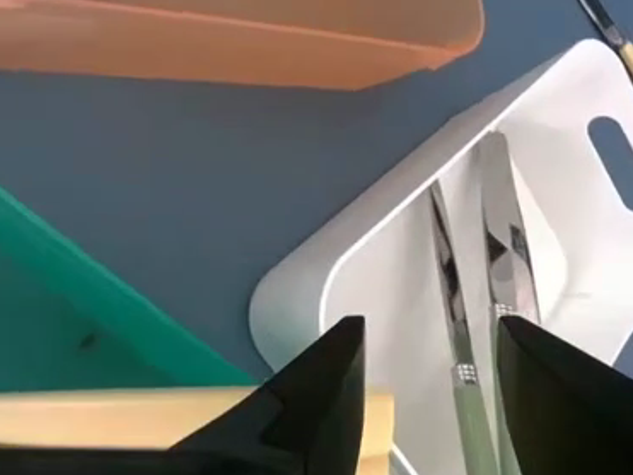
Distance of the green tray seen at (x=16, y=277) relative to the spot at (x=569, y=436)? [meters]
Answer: 0.180 meters.
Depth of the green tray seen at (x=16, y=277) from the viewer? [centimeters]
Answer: 19.3 centimeters.
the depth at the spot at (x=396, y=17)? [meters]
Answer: 0.259 meters.
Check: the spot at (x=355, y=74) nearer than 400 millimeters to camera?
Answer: Yes.
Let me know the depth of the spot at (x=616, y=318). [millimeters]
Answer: 270 millimeters.
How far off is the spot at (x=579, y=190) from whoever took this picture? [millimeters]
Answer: 287 millimeters.
